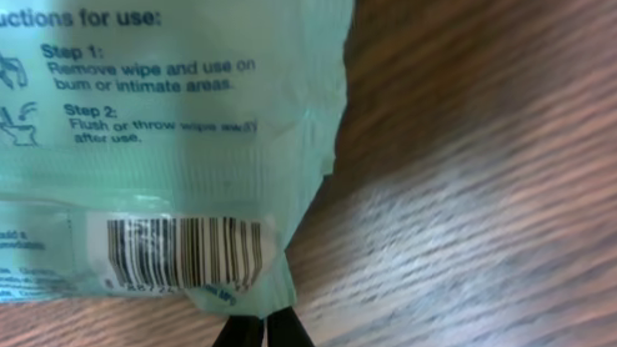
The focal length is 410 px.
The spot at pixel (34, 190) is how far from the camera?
7.1 cm
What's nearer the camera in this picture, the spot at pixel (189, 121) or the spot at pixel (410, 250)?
the spot at pixel (189, 121)
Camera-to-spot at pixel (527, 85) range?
7.1 cm
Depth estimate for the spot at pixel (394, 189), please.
8.0 cm
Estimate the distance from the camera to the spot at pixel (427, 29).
6.6 cm
